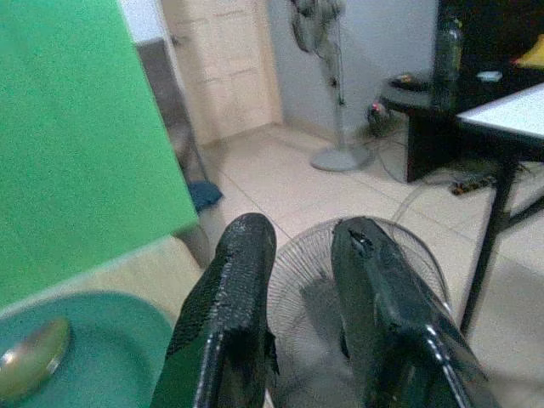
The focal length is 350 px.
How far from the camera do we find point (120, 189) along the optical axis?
367 mm

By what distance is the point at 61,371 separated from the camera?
26.2 centimetres

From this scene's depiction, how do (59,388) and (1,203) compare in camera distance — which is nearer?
(59,388)

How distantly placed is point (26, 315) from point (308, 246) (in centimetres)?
47.0

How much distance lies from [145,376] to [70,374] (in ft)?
0.251

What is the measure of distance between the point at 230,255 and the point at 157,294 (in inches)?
11.58

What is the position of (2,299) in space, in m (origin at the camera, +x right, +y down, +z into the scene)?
(-0.280, 0.098, 0.353)

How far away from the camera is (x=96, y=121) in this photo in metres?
0.333

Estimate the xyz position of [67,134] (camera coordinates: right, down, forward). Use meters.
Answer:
(-0.197, -0.064, 0.326)

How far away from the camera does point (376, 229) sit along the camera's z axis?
0.264ft

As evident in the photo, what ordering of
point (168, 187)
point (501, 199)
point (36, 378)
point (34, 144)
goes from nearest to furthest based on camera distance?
1. point (36, 378)
2. point (34, 144)
3. point (168, 187)
4. point (501, 199)

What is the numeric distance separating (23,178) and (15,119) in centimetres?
5.5

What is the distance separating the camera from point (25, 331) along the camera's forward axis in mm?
279

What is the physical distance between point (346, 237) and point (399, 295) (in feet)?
0.065

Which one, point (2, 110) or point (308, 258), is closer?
point (2, 110)

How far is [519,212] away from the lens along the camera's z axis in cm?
66.7

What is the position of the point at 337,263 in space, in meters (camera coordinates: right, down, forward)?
(0.013, 0.014, 0.078)

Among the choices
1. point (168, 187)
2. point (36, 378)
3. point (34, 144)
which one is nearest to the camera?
point (36, 378)

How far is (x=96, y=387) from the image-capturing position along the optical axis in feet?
0.803

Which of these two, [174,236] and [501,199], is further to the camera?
[501,199]

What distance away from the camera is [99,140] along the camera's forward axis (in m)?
0.341

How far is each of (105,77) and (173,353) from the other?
0.333 metres

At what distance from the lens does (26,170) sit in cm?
32.1
